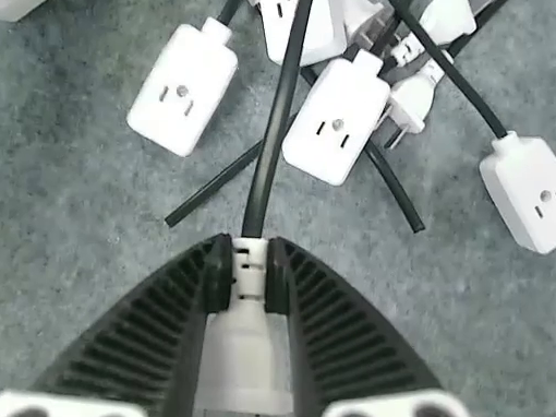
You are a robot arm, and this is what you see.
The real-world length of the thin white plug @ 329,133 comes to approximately 5.8 cm.
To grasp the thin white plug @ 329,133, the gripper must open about 3.3 cm.
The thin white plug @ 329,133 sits 21.5 cm from the camera.
